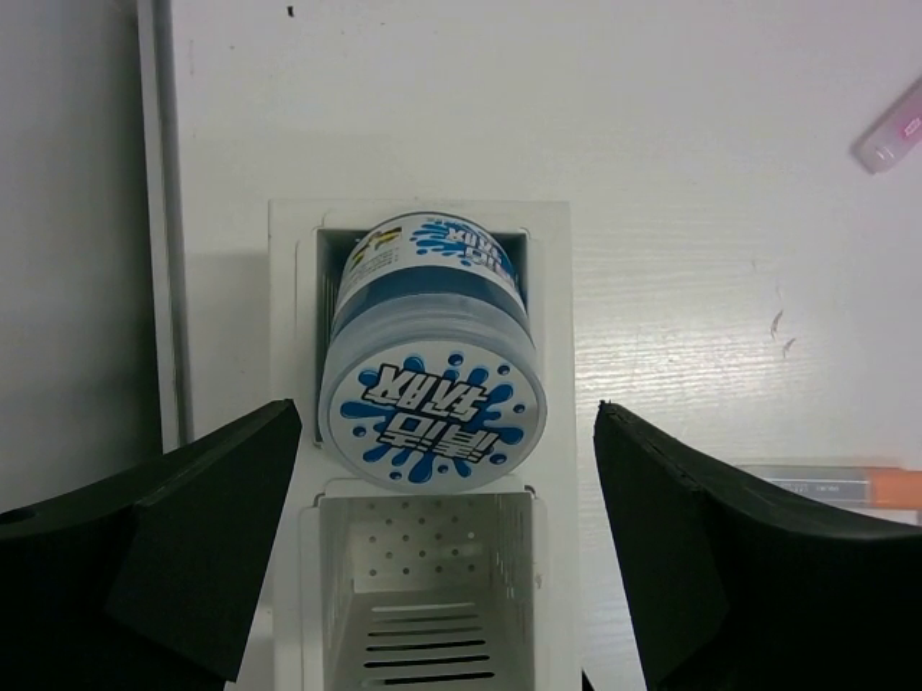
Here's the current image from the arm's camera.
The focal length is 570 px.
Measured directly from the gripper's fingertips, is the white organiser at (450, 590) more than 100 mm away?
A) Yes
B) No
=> A
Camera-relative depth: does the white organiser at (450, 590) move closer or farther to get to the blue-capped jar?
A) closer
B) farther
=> A
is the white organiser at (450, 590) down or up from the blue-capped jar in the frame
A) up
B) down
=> B
